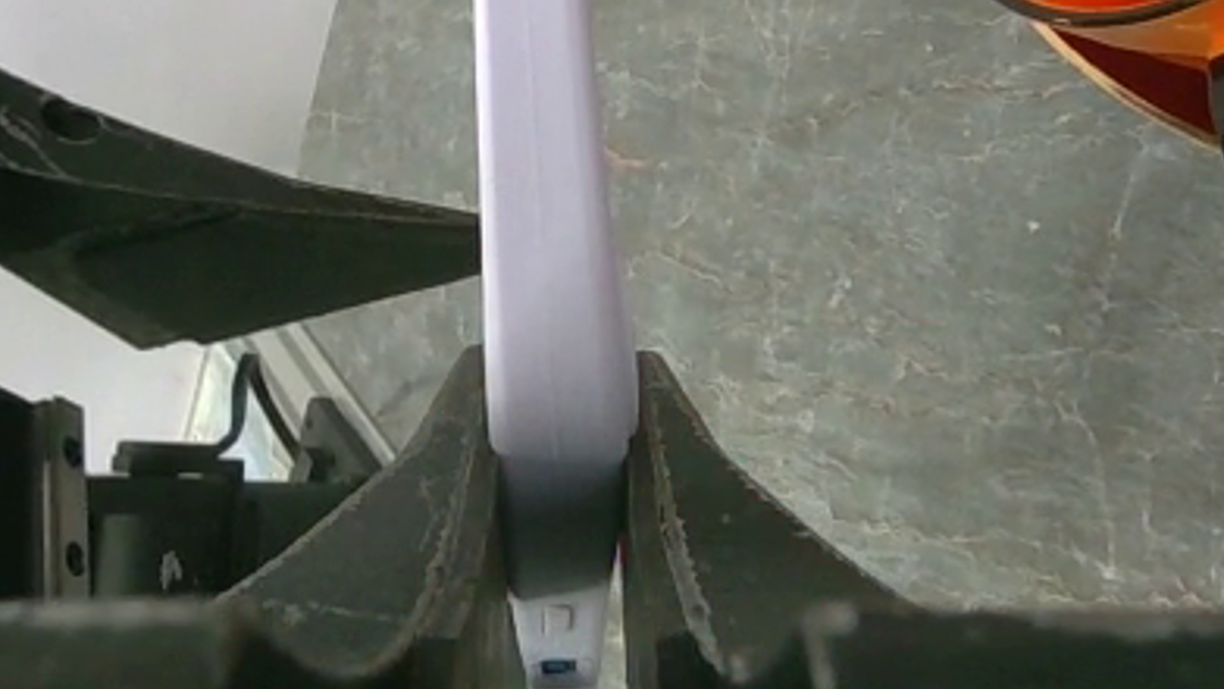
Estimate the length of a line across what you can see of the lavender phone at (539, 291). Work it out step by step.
Physical size ≈ 1.2 cm
Opposite edges: (484, 294), (622, 289)
Size in the image = sqrt((622 - 484)^2 + (294 - 289)^2) = 138 px
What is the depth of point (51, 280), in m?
0.206
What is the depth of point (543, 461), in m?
0.106
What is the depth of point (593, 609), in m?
0.125
